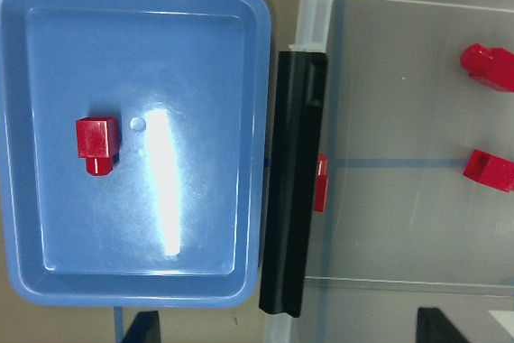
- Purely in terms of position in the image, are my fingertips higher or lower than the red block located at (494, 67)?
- The fingertips are lower in the image.
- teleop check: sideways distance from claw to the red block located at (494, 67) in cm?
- About 22.1 centimeters right, I think.
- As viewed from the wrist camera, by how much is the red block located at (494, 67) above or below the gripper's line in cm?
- Shift 12.8 centimeters up to line up.
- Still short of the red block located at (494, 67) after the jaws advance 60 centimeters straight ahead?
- no
